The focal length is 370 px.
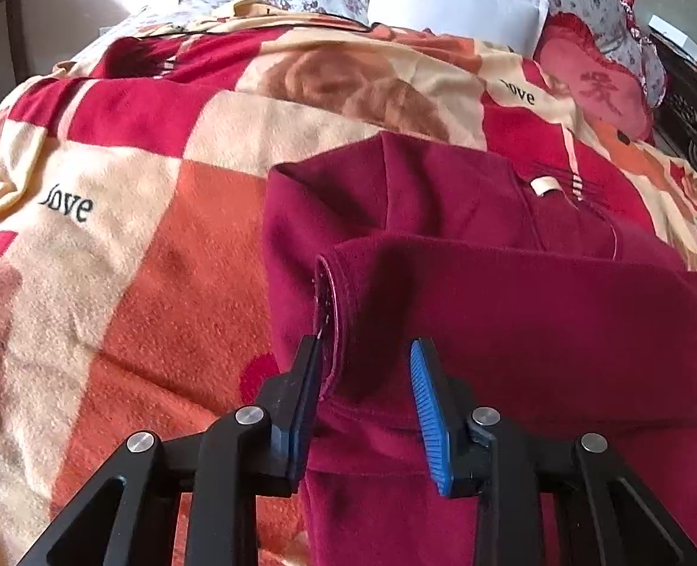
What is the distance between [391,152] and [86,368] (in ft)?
0.683

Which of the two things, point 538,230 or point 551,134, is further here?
point 551,134

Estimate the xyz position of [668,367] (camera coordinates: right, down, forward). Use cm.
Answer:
(22.7, 6.5, 18.2)

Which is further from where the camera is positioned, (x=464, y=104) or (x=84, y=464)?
(x=464, y=104)

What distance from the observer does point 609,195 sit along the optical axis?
1.187ft

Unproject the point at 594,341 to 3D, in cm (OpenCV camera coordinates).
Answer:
(14.7, 3.7, 18.2)

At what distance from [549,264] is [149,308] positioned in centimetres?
22.9

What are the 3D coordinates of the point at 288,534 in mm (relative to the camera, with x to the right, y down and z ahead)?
(-29, 118, 140)

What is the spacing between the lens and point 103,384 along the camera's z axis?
0.488ft

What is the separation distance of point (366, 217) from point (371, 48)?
22.1 centimetres

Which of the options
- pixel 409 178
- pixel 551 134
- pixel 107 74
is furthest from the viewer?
pixel 551 134

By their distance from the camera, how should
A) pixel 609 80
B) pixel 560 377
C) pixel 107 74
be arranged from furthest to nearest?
pixel 609 80
pixel 107 74
pixel 560 377

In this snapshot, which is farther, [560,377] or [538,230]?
[538,230]

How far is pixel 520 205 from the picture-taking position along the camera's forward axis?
228 millimetres

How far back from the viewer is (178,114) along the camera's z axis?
0.215 metres

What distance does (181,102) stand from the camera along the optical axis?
218mm

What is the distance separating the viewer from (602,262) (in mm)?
201

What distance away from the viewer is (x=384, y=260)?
0.176 meters

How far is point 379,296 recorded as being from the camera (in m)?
0.171

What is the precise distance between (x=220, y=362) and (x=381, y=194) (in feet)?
0.418

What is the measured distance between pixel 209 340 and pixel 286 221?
73 mm

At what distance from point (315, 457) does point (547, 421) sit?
0.381 feet

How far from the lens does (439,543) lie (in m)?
0.137
